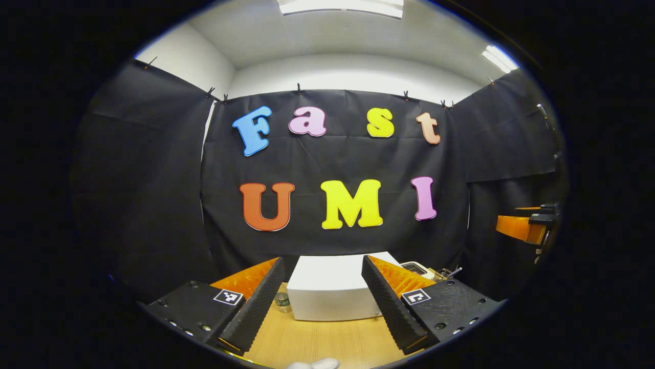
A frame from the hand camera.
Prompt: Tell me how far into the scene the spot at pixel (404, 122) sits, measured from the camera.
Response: 36.1 inches

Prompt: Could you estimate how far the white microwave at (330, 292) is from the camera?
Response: 14.6 inches

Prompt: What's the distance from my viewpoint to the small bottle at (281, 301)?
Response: 17.6 inches

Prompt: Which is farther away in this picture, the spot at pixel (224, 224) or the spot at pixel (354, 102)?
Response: The spot at pixel (354, 102)

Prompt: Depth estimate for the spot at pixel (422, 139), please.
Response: 35.0 inches

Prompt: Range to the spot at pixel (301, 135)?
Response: 34.0 inches

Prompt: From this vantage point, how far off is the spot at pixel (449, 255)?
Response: 30.5 inches

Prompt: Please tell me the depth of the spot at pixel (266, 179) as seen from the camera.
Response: 32.2 inches

